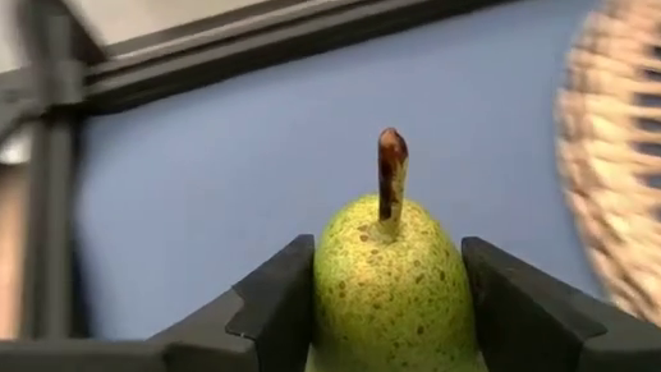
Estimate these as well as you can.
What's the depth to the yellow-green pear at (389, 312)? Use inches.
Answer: The camera is 3.2 in from the yellow-green pear at (389, 312).
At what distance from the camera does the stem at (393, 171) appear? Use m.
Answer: Somewhere near 0.079 m.
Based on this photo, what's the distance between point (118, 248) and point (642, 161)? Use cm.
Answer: ~24.2 cm
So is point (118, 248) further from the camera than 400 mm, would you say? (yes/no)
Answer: No.
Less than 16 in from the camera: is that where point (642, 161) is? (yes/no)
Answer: Yes.
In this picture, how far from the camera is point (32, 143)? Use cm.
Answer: It's 21.6 cm away.
